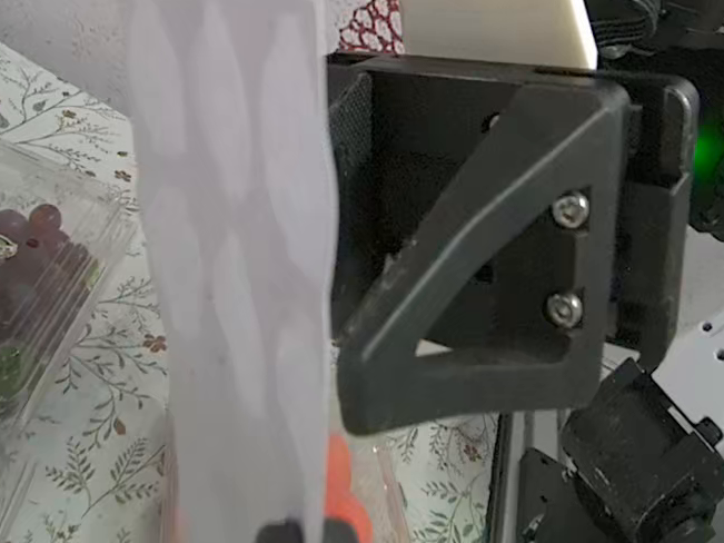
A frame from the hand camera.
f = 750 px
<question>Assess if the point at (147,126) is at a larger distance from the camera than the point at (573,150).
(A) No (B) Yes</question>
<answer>(A) No</answer>
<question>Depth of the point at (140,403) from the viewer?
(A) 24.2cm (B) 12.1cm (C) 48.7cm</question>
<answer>(C) 48.7cm</answer>
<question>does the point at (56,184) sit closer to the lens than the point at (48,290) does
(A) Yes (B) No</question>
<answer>(B) No</answer>
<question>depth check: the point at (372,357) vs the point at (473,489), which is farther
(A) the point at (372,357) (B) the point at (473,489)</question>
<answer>(B) the point at (473,489)</answer>
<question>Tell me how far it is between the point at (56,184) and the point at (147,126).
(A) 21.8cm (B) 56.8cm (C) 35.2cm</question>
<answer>(B) 56.8cm</answer>
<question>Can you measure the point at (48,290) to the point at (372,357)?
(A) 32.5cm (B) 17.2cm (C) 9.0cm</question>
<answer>(A) 32.5cm</answer>
